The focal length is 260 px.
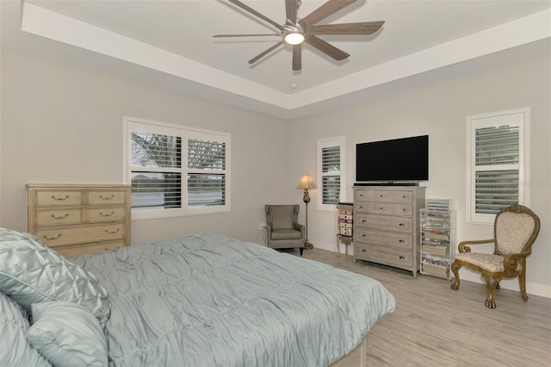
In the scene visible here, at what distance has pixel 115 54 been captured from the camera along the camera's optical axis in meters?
3.09

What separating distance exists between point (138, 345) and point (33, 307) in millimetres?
426

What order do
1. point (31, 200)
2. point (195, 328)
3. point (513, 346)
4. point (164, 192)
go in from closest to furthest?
point (195, 328), point (513, 346), point (31, 200), point (164, 192)

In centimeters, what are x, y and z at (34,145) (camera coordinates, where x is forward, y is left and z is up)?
(305, 280, 45)

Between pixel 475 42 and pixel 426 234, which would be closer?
pixel 475 42

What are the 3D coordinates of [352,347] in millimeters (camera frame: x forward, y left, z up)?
(1519, -446, -950)

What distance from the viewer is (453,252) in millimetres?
3701

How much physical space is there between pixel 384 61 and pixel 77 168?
4.36 m

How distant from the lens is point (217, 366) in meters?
1.02

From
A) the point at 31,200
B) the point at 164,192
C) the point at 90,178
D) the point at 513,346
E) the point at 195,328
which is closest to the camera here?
the point at 195,328

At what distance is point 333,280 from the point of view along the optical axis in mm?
1771

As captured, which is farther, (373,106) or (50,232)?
(373,106)

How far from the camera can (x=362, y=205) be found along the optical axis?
14.0ft

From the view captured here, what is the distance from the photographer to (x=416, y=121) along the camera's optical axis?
13.5ft

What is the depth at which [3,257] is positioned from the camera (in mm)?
1033

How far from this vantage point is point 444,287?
337 centimetres

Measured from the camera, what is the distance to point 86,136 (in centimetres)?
340

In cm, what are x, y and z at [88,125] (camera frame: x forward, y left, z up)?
(340, 243, 75)

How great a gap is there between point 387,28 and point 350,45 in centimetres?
46

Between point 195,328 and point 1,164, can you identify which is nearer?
point 195,328

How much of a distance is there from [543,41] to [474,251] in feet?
8.34

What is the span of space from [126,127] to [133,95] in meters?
0.48

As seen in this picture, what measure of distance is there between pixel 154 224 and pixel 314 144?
11.1 ft
